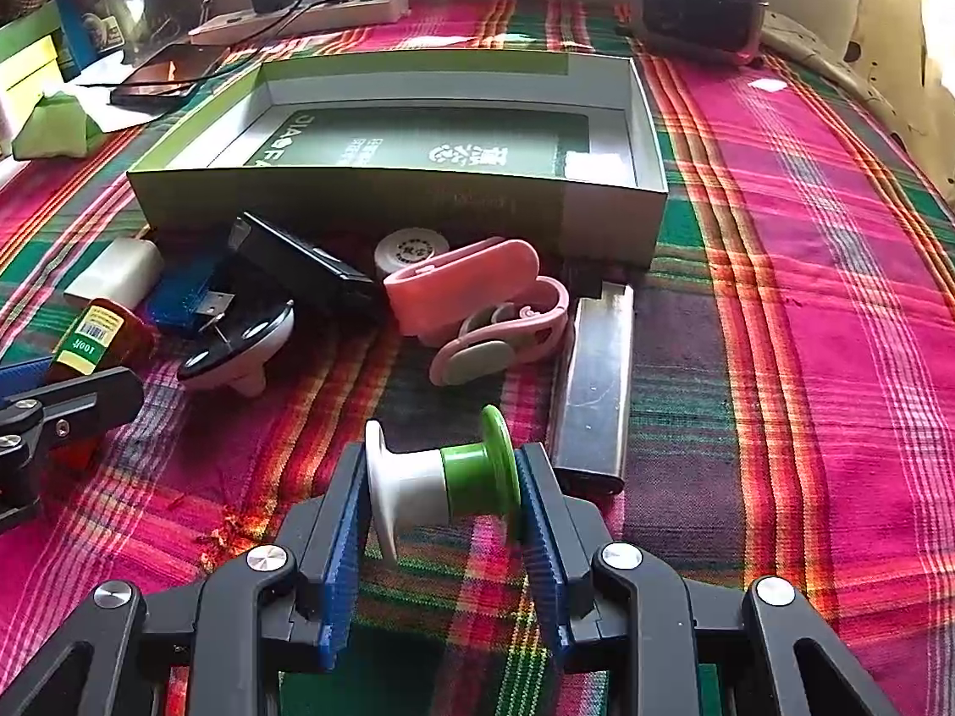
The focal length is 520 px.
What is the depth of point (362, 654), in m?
0.108
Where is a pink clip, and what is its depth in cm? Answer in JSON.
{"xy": [438, 292], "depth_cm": 15.5}
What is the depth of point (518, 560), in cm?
12.3
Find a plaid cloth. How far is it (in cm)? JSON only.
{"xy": [847, 418], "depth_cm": 13.5}
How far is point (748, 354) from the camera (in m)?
0.159
